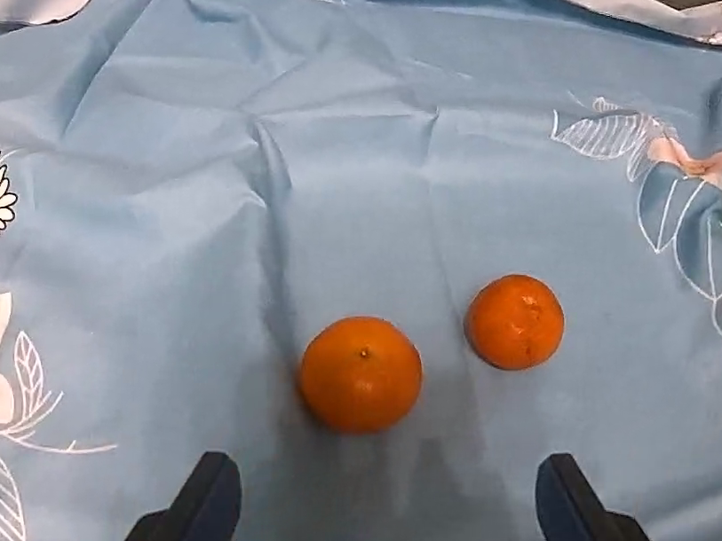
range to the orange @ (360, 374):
8 inches
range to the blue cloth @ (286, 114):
11 inches
